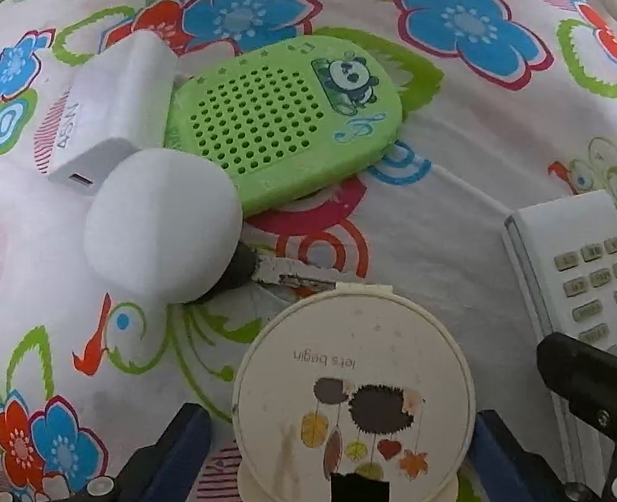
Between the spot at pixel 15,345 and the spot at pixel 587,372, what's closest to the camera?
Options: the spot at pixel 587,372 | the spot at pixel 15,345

the spot at pixel 587,372

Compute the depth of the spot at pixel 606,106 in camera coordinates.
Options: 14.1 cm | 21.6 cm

14.1 cm

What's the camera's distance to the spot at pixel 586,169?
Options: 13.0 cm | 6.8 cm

13.0 cm

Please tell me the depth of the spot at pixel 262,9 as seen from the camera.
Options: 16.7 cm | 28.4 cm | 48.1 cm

16.7 cm

